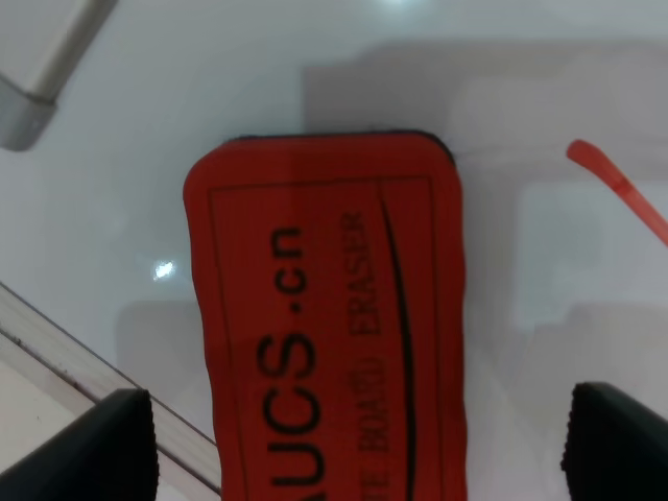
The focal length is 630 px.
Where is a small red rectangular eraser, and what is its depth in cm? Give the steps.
Pixel: (325, 303)
Edge pixels: (203, 324), (462, 314)
Apparent size = sqrt((462 - 203)^2 + (324 - 314)^2) = 259 px
Actual size: about 5.5 cm
Distance = focal length * actual size / apparent size = 630 * 5.5 / 259 = 13.4 cm
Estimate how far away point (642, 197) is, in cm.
14.2
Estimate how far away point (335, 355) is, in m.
0.136
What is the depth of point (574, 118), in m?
0.138
